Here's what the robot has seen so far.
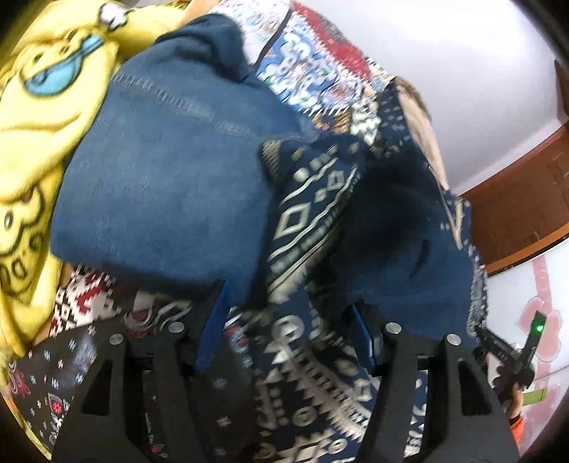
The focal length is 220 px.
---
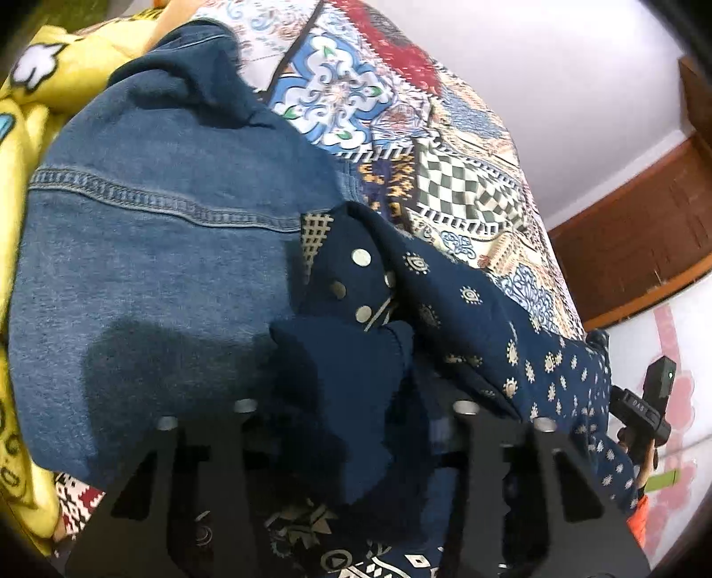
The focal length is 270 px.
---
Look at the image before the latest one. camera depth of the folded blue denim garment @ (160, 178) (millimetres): 123
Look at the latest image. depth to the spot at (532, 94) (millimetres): 835
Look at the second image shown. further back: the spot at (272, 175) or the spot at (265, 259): spot at (272, 175)
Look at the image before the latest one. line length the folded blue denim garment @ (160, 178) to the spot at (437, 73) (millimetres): 1458
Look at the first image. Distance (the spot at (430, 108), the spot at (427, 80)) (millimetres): 218
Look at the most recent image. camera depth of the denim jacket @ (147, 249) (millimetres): 98
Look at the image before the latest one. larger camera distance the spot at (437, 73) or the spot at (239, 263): spot at (437, 73)
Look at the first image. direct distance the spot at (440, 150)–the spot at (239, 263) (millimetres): 1844
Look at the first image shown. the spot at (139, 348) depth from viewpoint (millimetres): 60
